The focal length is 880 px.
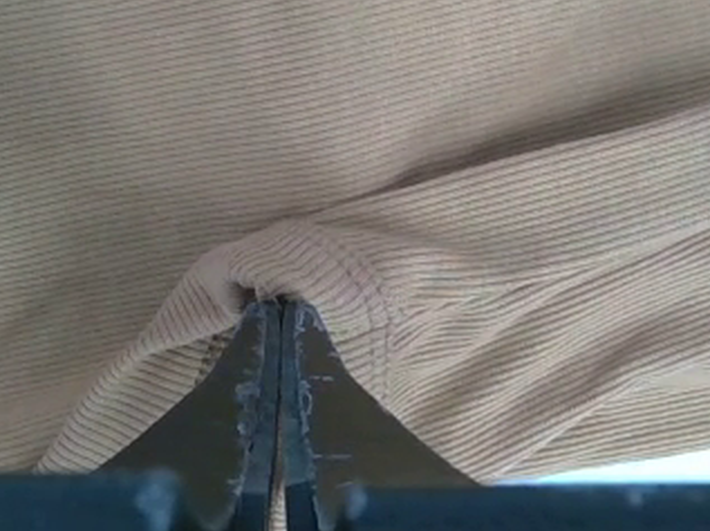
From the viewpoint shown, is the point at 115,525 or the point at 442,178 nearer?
the point at 115,525

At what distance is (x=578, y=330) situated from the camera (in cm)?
18.4

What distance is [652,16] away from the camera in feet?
0.569

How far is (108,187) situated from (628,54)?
0.105 metres

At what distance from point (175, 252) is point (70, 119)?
3.3cm

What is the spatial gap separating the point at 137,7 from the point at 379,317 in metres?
0.073

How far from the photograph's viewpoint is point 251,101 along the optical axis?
0.166 meters

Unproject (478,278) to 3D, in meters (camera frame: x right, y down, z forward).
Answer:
(0.023, 0.002, 0.171)

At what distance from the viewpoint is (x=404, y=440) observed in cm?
9.2

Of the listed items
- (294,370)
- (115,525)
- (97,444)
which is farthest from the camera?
(97,444)

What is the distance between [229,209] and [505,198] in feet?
0.175

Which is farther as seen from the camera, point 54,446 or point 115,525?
point 54,446

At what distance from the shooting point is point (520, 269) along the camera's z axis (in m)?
0.173

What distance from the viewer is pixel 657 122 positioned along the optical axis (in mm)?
173

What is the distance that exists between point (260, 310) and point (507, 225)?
56mm

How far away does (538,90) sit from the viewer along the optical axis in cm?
17.4

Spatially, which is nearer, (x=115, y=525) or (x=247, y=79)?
(x=115, y=525)

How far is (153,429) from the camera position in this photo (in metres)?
0.093

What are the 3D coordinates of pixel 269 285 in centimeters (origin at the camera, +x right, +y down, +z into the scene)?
(-1.5, 0.3, 15.7)

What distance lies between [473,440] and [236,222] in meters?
0.067

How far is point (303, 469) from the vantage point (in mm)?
82

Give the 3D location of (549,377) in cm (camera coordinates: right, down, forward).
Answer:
(4.0, 2.3, 18.7)

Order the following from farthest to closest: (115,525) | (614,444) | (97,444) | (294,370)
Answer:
(614,444)
(97,444)
(294,370)
(115,525)
